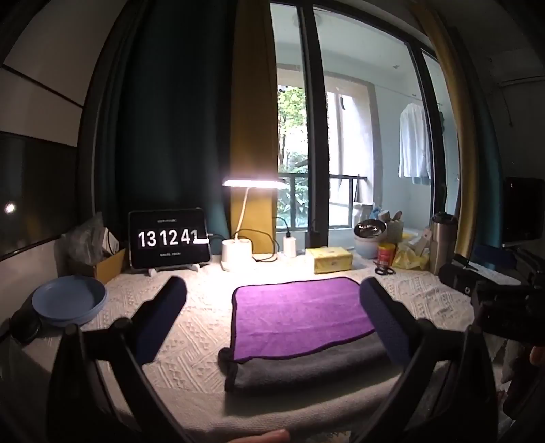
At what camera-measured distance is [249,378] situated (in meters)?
0.189

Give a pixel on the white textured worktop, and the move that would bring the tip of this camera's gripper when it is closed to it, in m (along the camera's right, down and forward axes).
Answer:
(190, 326), offset (-0.140, 0.152, 0.182)

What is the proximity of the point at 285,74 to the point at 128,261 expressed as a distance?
2519 mm

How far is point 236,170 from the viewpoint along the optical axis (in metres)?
0.611

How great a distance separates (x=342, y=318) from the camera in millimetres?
335

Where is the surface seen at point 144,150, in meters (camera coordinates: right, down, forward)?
(-0.409, -0.225, 0.562)

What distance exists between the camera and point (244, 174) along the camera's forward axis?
0.617 metres

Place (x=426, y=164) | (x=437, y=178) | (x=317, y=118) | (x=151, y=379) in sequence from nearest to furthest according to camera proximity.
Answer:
(x=151, y=379) < (x=317, y=118) < (x=437, y=178) < (x=426, y=164)

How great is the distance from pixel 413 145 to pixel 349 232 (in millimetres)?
1265

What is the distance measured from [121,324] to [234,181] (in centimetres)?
43.3

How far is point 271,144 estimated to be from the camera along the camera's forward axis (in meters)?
0.606

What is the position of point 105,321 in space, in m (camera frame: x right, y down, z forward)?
(-0.311, 0.190, 0.264)

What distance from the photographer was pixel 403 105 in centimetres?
206.9

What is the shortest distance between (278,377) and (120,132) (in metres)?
0.780

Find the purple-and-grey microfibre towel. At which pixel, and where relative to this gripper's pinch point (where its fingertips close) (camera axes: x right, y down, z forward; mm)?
[299, 317], offset (54, 143, 219)

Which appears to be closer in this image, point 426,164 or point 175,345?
point 175,345

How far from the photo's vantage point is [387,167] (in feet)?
7.470

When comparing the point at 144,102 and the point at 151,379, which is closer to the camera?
the point at 151,379

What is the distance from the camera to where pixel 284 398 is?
0.576 feet
